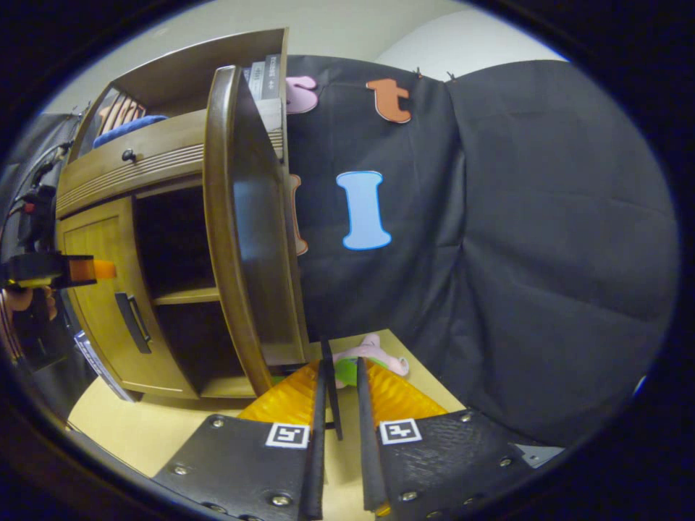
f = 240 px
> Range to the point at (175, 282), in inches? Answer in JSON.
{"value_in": 16.1}
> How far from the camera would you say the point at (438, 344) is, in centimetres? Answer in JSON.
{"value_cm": 100.9}
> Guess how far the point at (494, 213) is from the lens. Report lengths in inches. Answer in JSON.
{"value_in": 29.7}
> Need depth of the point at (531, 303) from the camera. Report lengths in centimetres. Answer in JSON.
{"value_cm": 62.7}
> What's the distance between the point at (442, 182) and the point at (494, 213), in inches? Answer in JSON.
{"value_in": 9.9}
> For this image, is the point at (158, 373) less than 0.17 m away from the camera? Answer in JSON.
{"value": false}
